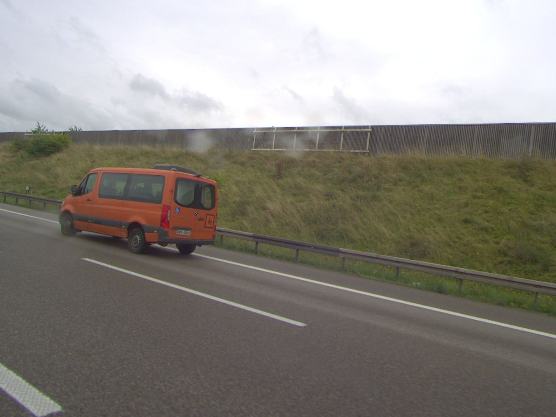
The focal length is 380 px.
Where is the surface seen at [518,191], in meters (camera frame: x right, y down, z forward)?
(11.54, -0.78, 17.46)

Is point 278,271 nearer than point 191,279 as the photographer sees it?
No

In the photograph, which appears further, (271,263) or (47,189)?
(47,189)

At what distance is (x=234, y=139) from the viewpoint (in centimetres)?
3408

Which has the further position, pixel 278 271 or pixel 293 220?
pixel 293 220

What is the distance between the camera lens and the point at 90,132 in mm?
48073

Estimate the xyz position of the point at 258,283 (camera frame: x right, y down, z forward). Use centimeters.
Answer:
(-42, 163, 862)

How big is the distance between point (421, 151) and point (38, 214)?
22.5 m

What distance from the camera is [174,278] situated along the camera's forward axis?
8.11 m

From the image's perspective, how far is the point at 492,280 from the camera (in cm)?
1049

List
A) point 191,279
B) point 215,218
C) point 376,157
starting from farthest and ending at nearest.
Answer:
point 376,157
point 215,218
point 191,279

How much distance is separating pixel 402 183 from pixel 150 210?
1480 centimetres

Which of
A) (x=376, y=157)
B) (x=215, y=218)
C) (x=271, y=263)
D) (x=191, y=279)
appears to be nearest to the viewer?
(x=191, y=279)

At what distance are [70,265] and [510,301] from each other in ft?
37.0

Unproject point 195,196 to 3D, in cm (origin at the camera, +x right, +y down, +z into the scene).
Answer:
(-209, -30, 1001)

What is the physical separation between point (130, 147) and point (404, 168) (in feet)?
96.0

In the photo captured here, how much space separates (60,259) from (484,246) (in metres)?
14.5

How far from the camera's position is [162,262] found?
10.1 meters

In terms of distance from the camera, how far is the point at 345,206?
20.1m

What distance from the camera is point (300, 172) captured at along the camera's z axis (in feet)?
84.4

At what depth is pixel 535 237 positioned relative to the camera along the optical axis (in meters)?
14.6

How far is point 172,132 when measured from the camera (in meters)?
39.1

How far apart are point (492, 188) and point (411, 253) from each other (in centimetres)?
651
